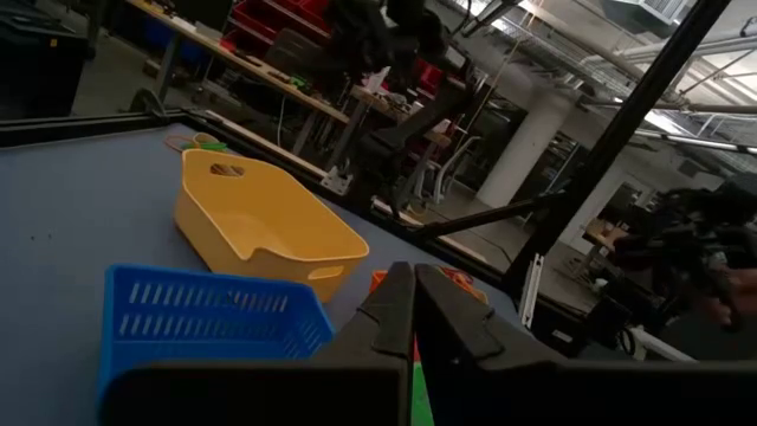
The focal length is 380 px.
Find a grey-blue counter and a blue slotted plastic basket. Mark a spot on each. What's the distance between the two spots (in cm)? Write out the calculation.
Grey-blue counter: at (71, 201), depth ~ 37.3 cm
Blue slotted plastic basket: at (214, 322), depth ~ 30.6 cm
Gap across the image ~ 19.8 cm
Depth gap = 37.3 - 30.6 = 6.7 cm
Distance = sqrt(gap across the image**2 + depth gap**2) = sqrt(19.8**2 + 6.7**2) = 20.9 cm
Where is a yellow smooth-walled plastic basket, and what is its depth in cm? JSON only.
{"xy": [266, 225], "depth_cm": 51.6}
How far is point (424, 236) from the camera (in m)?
0.78
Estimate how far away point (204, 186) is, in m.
0.45
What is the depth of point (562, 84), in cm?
441.1
